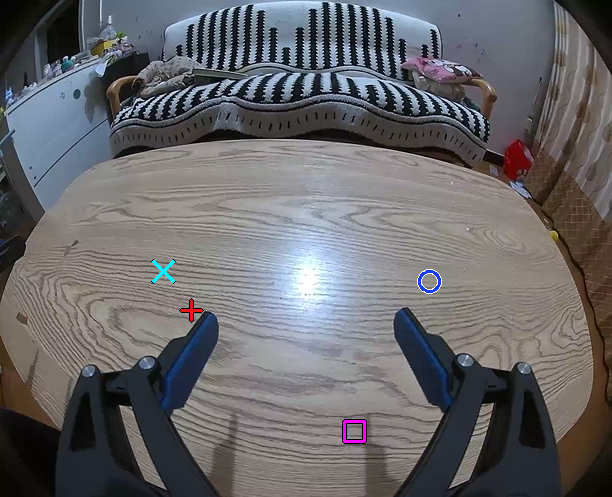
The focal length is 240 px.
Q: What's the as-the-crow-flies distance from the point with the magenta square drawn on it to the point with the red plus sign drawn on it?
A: 172 millimeters
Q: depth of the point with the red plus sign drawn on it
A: 192 millimeters
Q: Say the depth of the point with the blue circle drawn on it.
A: 219 millimeters
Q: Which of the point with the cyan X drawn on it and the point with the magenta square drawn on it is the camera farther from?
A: The point with the cyan X drawn on it
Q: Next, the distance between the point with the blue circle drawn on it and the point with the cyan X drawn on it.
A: 280 millimeters
